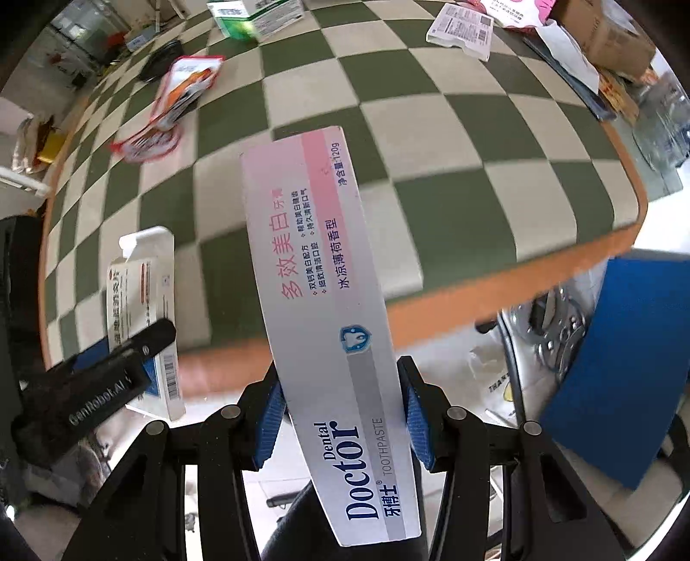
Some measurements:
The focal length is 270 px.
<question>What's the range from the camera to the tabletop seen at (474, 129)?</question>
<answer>About 14.6cm.</answer>
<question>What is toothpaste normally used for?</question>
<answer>Cleaning teeth.</answer>
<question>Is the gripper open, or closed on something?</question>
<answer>The gripper is closed on a box, with its jaws held apart by the box's width.</answer>
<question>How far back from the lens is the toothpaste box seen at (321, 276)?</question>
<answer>About 9.8cm.</answer>
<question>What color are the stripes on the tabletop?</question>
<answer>It's checkered, not striped.</answer>
